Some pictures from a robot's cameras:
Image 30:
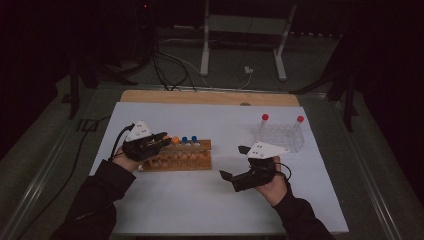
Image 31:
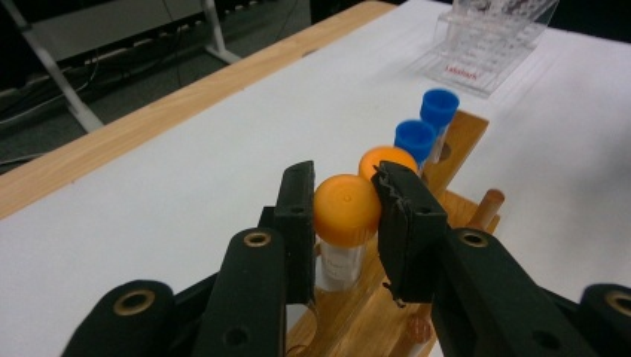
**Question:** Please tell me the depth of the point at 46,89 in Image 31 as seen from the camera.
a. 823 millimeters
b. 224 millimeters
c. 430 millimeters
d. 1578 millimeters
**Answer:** d.

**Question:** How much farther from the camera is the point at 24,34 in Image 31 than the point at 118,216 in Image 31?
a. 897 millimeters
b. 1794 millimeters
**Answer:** a.

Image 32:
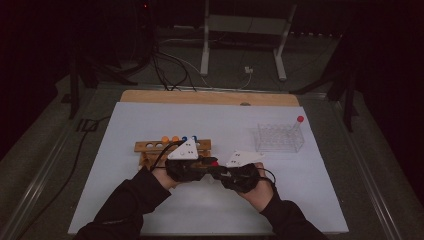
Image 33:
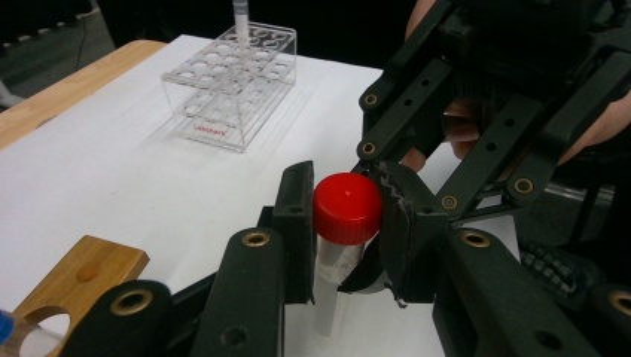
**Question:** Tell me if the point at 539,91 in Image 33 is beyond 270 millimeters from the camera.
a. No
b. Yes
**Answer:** a.

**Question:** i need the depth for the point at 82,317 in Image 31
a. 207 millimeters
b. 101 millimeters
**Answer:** a.

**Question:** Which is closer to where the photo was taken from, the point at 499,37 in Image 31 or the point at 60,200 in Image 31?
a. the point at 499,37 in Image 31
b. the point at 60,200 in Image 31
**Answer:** b.

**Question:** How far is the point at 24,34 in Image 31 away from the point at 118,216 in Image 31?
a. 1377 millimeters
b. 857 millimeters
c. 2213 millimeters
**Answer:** a.

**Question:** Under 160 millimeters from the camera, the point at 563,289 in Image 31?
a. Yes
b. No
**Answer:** b.

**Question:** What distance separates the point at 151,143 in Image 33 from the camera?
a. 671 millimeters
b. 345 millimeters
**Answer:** b.

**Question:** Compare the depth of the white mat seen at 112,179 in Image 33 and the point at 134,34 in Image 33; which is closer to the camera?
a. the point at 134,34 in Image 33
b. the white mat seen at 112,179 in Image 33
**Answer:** b.

